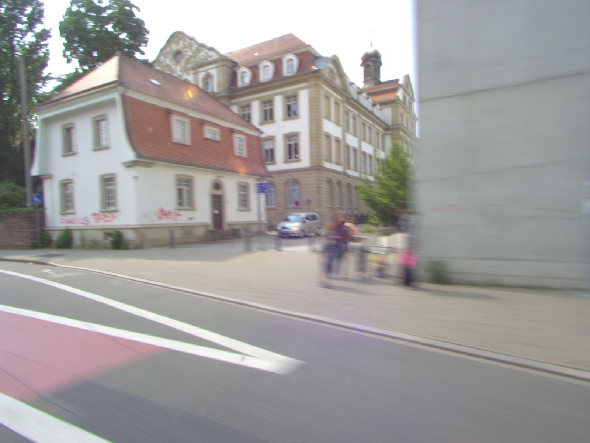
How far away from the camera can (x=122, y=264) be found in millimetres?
12959

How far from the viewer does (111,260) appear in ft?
46.7

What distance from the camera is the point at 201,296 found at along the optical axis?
7847 mm

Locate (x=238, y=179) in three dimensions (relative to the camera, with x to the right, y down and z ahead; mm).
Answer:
(-3918, -2817, 25305)

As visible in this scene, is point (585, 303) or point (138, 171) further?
point (138, 171)

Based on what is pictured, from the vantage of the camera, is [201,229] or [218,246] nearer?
[218,246]

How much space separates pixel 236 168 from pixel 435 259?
60.8 ft

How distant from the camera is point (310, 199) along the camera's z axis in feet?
116

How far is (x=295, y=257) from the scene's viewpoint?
40.6 ft

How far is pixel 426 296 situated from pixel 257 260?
6.69 m

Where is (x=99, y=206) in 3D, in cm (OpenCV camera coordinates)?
(-1074, -77, 1997)

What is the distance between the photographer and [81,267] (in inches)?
508

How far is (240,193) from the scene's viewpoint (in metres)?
28.7

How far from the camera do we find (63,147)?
70.4ft

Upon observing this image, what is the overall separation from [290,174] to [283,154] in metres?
2.25

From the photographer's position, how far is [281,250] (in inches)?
573

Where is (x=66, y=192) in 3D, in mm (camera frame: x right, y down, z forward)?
(-13676, -1642, 21794)

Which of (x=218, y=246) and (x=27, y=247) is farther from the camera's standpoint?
(x=27, y=247)

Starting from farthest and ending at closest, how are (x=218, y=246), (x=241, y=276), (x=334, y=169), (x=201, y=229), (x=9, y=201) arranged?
(x=334, y=169), (x=9, y=201), (x=201, y=229), (x=218, y=246), (x=241, y=276)

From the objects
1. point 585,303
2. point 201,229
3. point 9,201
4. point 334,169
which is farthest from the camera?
point 334,169

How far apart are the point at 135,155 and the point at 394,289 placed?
14873 millimetres

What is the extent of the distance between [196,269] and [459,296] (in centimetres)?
755

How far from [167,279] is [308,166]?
28971mm
